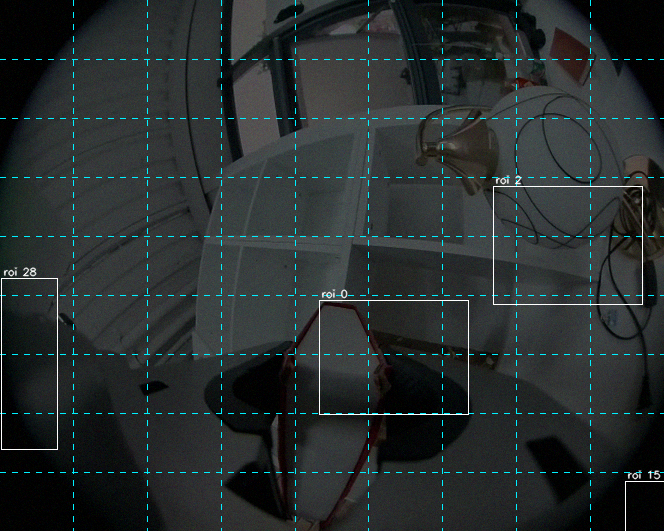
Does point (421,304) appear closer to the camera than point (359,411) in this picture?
No
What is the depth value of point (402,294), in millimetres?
Point (402,294) sits about 776 millimetres away.
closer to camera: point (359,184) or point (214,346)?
Point (359,184) is closest.
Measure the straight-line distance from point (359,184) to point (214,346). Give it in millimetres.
They're about 726 millimetres apart.
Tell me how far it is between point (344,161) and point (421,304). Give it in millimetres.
About 750 millimetres.
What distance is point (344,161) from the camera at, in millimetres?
The depth is 405 millimetres.
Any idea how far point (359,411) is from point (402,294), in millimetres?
Estimated: 781 millimetres.
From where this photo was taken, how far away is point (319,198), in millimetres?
Close to 622 millimetres.
